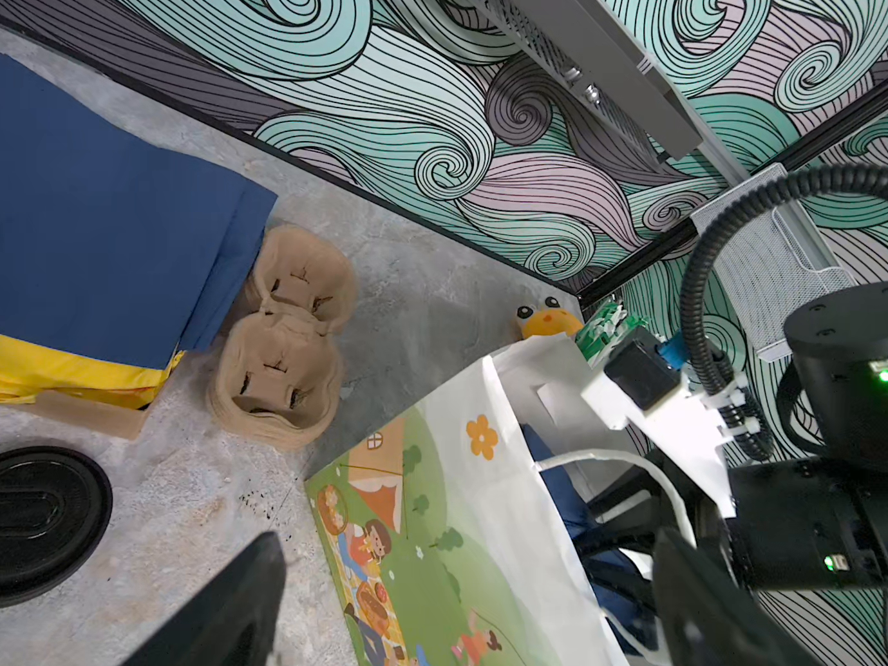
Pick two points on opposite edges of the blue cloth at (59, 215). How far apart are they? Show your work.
Real size ≈ 20.0 cm
Edge pixels: (0, 333), (107, 122)
Size in pixels = sqrt((107 - 0)^2 + (333 - 122)^2) = 237 px
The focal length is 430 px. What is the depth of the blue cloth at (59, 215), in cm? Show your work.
Distance from the camera = focal length * real size / size in pixels = 430 * 20.0 / 237 = 36.3 cm
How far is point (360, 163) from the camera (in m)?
0.69
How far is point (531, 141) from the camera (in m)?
0.71
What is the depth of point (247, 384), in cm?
40.4
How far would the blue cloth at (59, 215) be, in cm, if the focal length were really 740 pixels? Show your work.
Distance from the camera = focal length * real size / size in pixels = 740 * 20.0 / 237 = 62.4 cm
